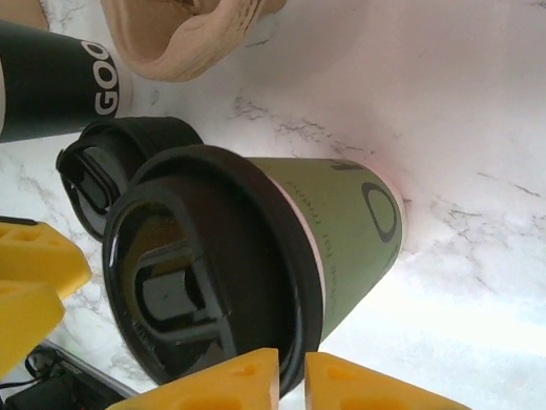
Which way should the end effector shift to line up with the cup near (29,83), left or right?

Left.

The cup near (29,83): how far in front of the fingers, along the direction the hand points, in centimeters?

Approximately 19.1 cm.

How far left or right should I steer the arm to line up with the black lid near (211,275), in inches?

Left by 0.8 in.

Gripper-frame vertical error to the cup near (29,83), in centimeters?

Up by 3.8 cm.

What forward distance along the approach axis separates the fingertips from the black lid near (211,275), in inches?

Approximately 0.6 in.

